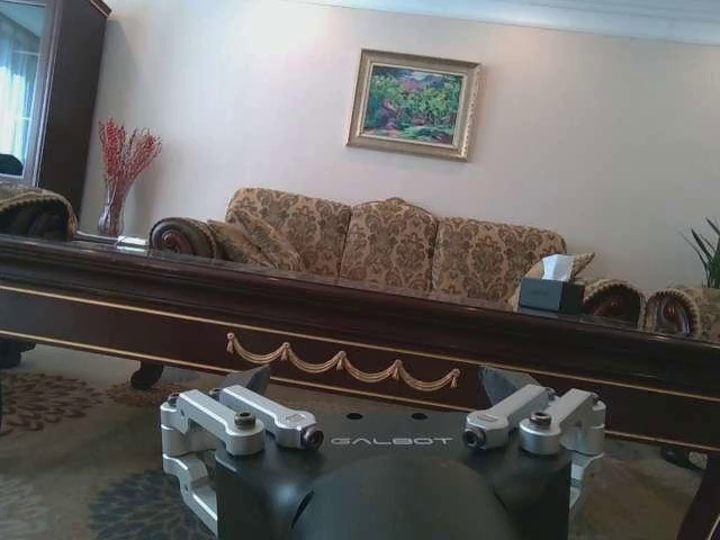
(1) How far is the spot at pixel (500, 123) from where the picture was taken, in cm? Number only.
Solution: 289.0
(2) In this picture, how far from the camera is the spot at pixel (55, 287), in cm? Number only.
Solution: 88.2
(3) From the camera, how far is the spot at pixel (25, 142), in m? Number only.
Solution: 2.759
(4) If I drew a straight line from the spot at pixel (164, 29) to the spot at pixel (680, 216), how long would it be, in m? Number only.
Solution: 3.674
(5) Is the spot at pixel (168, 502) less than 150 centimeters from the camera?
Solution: yes
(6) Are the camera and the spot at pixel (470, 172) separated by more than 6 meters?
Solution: no
